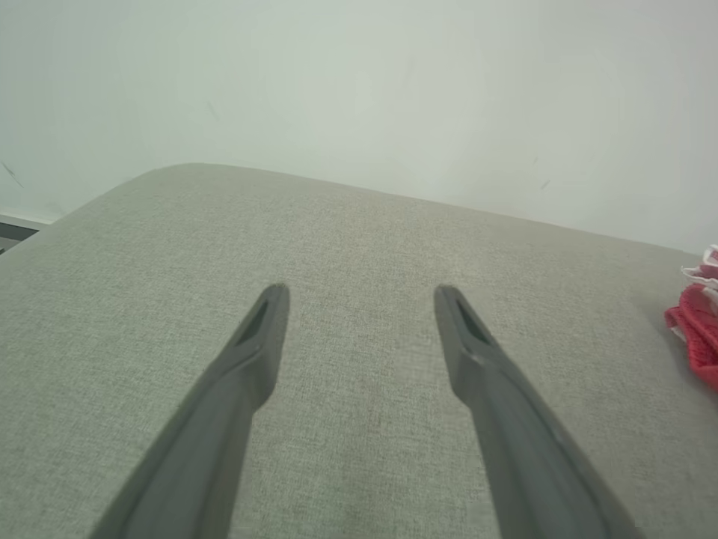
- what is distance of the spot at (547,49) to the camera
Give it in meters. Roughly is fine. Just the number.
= 0.53
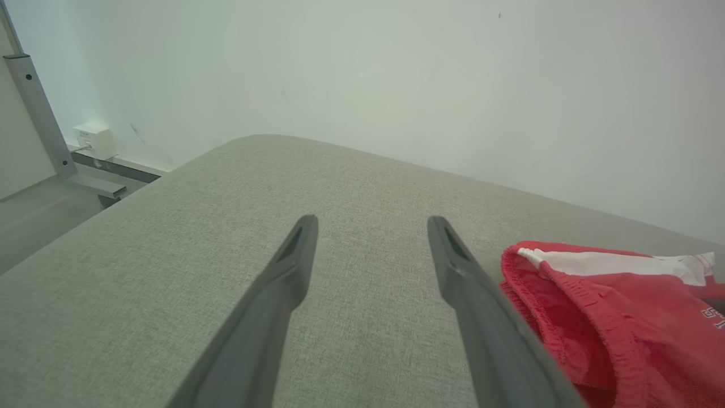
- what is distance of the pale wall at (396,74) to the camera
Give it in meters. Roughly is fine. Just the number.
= 0.56
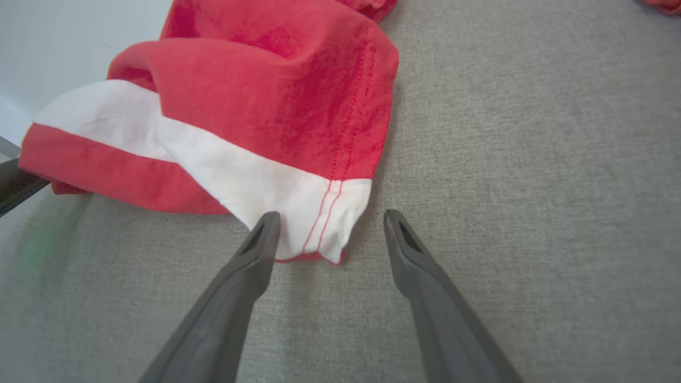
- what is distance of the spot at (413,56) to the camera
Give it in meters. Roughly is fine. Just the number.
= 0.16
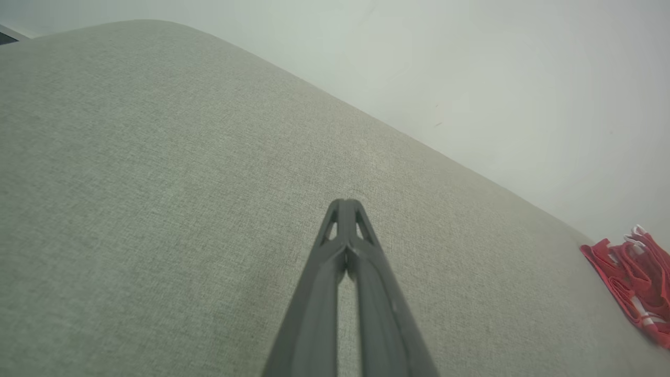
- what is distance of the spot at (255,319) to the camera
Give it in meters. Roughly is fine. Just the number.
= 0.15
